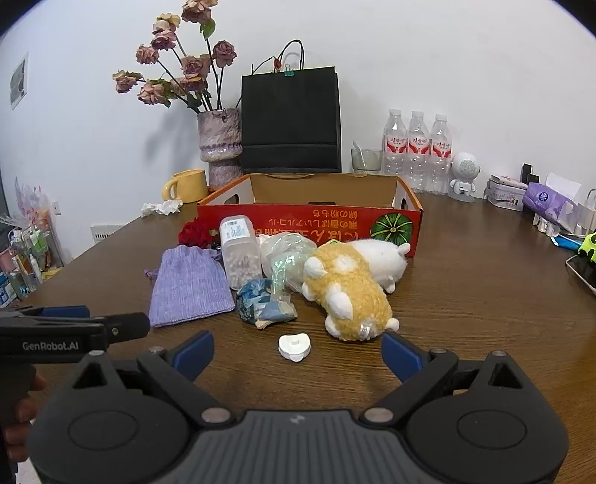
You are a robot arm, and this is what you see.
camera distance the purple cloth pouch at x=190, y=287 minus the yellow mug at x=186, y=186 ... -361 mm
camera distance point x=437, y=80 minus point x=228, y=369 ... 334 mm
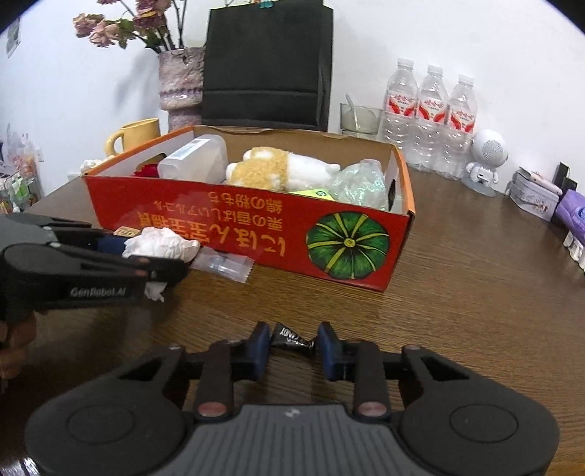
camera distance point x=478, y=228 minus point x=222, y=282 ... 114 mm
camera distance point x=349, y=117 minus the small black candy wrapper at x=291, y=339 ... 358 mm
